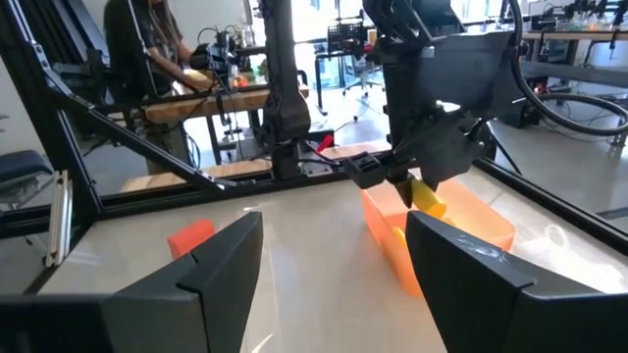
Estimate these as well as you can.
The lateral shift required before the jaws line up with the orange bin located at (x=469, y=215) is 18.3 cm to the right.
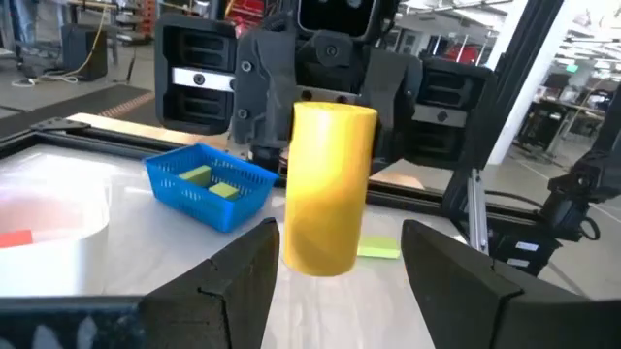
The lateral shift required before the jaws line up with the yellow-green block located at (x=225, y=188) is 13.6 cm to the left.
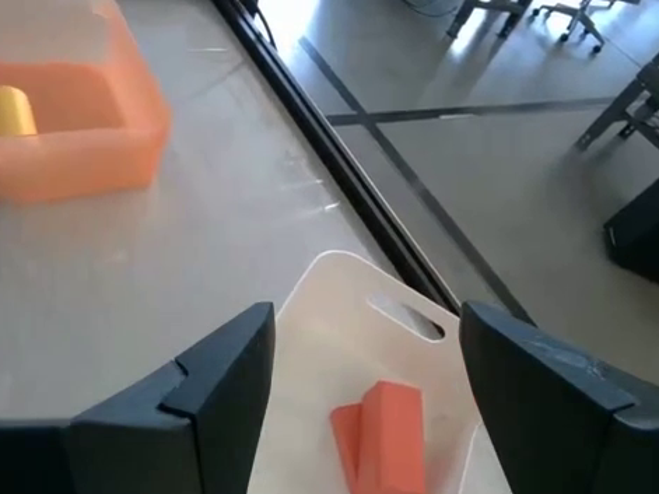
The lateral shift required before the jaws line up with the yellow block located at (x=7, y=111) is 24.8 cm to the left.
